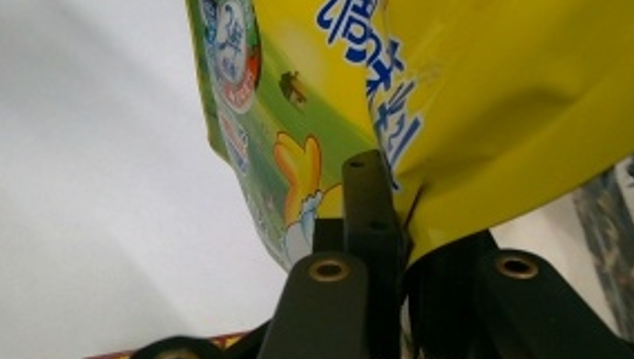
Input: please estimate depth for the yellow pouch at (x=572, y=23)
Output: 5.2 cm.
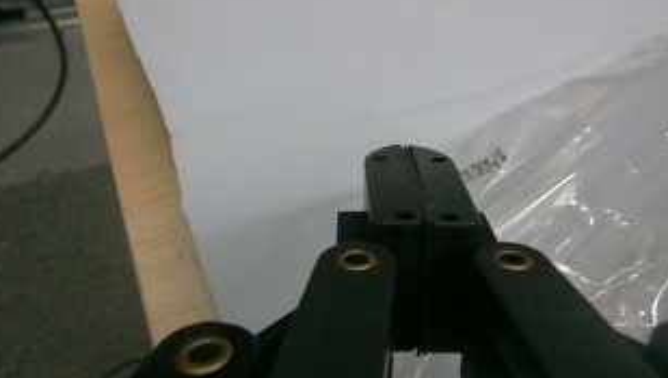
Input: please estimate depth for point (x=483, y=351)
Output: 7.6 cm.
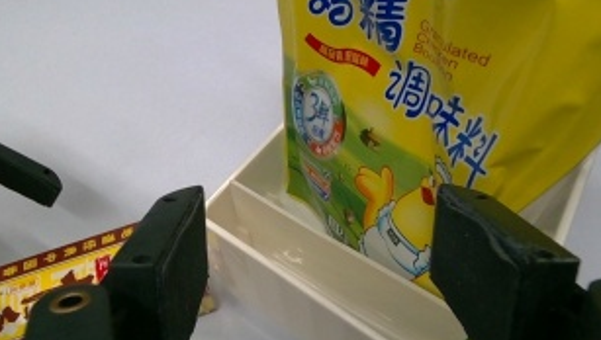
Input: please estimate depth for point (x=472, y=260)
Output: 8.5 cm.
